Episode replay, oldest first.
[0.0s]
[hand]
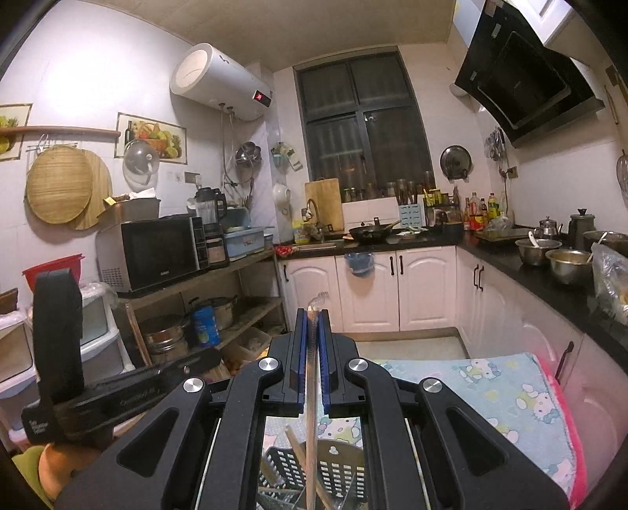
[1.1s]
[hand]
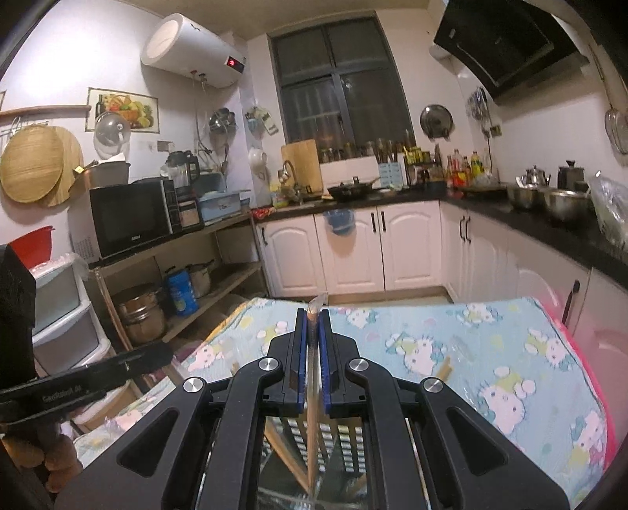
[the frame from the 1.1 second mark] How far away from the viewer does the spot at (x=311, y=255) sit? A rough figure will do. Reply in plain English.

It's about 5 feet away.

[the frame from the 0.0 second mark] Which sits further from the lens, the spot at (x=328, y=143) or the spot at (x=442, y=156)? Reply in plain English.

It's the spot at (x=328, y=143).

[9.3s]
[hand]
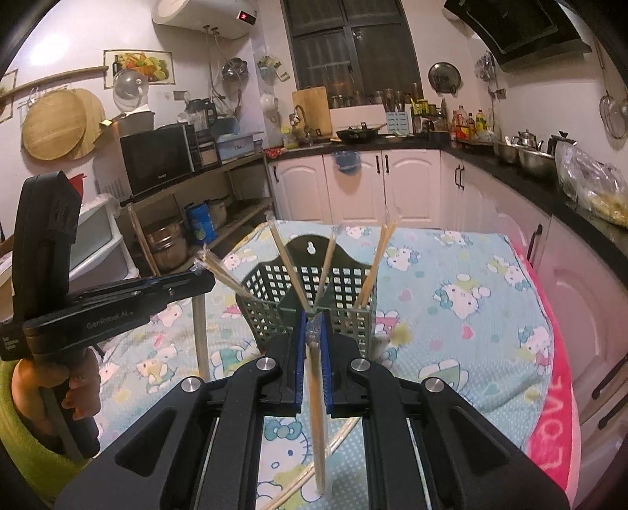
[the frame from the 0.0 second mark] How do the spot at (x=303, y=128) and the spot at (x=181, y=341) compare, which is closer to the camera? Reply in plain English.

The spot at (x=181, y=341), it seems.

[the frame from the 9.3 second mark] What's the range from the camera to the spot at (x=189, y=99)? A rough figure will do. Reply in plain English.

Looks like 4 feet.

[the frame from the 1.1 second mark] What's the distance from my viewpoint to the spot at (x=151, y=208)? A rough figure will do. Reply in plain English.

Its depth is about 3 feet.

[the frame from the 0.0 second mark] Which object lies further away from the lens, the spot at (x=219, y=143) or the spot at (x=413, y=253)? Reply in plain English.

That would be the spot at (x=219, y=143).

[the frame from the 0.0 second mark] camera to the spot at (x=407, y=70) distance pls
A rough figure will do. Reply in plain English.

Its depth is about 5 feet.

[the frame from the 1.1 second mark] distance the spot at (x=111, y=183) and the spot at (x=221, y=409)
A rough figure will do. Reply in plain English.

Straight line: 3 feet.

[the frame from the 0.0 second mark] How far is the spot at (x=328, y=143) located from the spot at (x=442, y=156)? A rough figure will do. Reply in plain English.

It comes to 4 feet.

